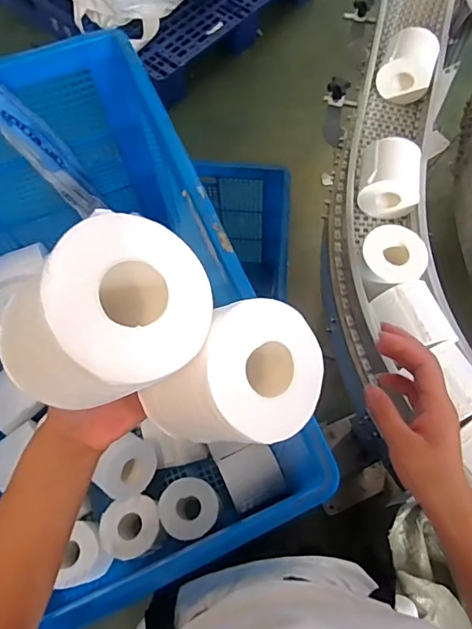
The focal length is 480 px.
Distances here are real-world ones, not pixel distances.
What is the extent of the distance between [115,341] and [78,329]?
0.022 metres

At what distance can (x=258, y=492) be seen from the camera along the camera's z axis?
891mm

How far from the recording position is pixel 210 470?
0.976m

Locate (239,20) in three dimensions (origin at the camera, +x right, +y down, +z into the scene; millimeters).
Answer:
(20, -1290, 2139)

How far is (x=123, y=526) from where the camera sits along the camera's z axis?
86.2 cm

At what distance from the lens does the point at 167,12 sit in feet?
6.911

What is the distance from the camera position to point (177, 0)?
207.6 cm

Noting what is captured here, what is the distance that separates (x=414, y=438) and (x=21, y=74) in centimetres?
81.3

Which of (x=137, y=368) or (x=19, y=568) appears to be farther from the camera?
(x=19, y=568)

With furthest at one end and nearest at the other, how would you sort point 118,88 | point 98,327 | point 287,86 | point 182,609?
point 287,86 → point 118,88 → point 182,609 → point 98,327

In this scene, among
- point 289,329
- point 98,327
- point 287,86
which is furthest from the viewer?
point 287,86

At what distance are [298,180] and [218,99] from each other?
0.635 meters

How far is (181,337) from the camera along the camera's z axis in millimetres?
303

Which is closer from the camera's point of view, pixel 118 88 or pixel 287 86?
pixel 118 88

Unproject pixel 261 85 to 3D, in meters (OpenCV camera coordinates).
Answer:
(0.133, -1.153, 2.436)

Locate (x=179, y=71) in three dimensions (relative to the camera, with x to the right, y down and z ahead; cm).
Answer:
(-23.2, -102.1, 205.9)

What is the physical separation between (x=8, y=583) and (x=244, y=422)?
0.731 feet

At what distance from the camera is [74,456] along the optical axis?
38.9cm

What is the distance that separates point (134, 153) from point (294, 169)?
1.142m

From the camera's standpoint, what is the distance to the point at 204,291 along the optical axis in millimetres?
322

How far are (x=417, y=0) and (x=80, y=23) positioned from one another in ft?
5.090

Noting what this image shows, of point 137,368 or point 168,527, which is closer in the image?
point 137,368

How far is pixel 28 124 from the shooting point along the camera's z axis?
843mm
